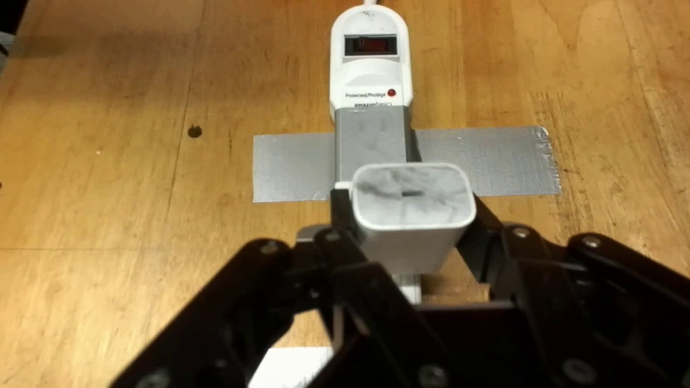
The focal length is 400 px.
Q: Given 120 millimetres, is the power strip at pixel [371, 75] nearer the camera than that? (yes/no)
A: No.
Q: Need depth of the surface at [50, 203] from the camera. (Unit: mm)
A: 250 millimetres.
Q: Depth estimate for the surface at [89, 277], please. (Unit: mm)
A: 233 millimetres.
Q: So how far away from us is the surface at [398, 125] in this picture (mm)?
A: 227 millimetres.
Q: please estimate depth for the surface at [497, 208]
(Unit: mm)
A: 237 millimetres.
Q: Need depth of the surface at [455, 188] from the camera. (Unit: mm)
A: 144 millimetres.
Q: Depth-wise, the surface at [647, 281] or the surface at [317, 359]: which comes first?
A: The surface at [647, 281].
